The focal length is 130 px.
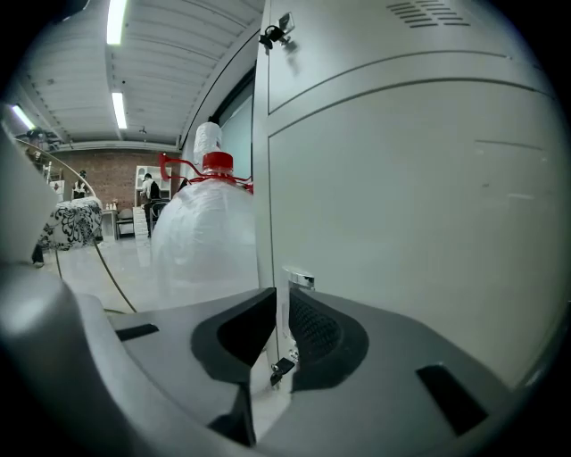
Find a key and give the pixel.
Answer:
(283, 367)

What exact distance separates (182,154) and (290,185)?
15.703 ft

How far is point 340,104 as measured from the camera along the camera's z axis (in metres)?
0.086

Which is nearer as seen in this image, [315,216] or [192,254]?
[315,216]

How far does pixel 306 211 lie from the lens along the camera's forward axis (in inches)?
4.75

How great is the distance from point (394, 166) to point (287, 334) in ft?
0.714

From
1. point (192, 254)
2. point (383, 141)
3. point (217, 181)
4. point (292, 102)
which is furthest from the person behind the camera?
point (217, 181)

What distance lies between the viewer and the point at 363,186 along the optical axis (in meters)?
0.086

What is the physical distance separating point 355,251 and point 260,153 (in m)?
0.149

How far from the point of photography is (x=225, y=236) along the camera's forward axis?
167mm

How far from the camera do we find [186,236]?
0.153 meters

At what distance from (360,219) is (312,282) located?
0.073 meters

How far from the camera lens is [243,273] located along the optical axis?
0.170m

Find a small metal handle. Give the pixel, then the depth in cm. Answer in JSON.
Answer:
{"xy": [299, 279], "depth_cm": 13.2}

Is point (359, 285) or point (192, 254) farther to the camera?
point (192, 254)

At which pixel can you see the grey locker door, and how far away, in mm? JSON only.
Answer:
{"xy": [401, 197], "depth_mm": 69}

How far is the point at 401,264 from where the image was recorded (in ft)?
0.234

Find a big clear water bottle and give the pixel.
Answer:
[210, 233]

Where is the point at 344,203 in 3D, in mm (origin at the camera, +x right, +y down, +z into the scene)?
(46, -15, 97)

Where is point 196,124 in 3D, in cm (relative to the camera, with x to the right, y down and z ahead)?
(-217.4, -246.9, 255.5)

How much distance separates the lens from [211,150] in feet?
3.663
